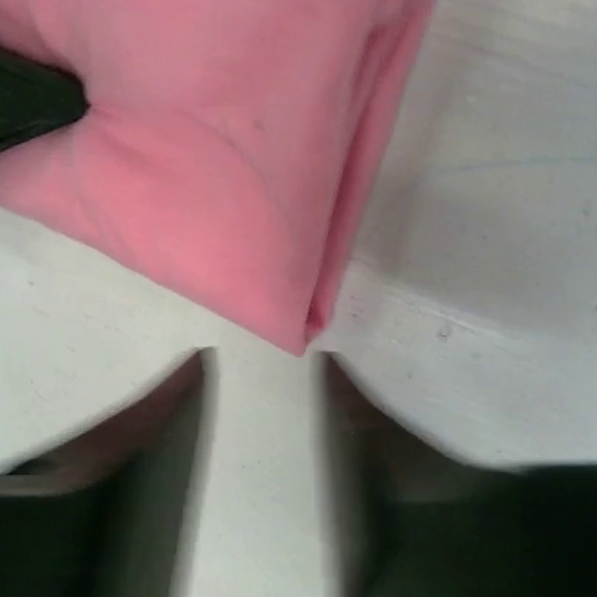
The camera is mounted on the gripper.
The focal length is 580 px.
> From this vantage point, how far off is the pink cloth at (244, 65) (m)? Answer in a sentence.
It's about 0.167m away.
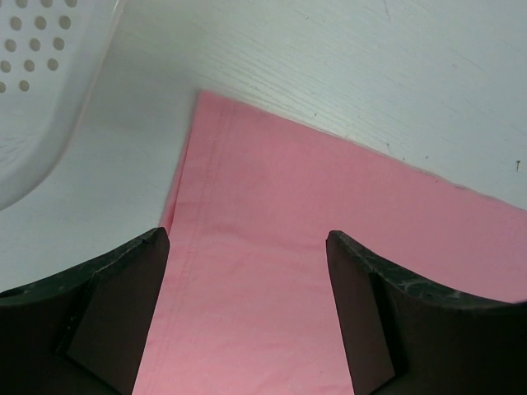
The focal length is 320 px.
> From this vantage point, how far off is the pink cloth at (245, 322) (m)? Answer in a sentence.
It's about 0.279m away.
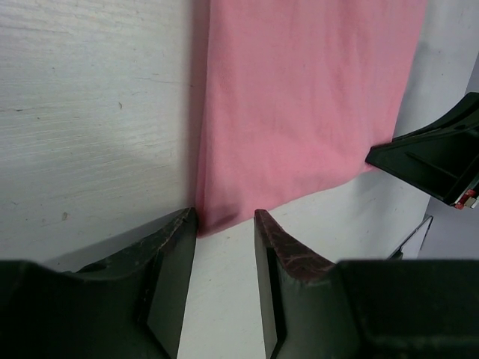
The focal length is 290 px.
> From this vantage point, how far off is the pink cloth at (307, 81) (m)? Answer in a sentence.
It's about 0.168m away.
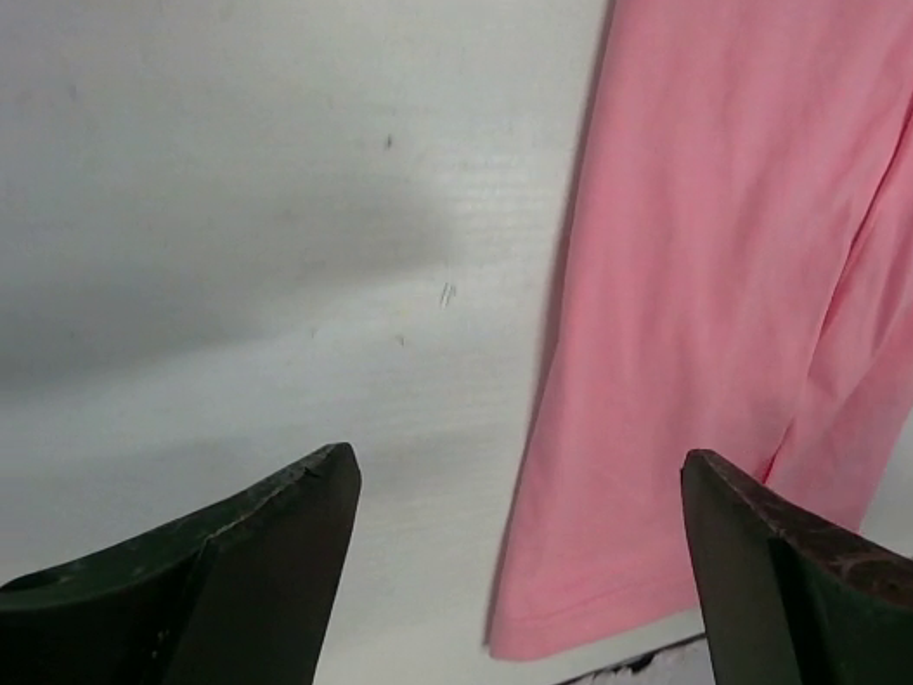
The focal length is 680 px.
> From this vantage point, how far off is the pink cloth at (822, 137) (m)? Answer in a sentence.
It's about 0.227m away.
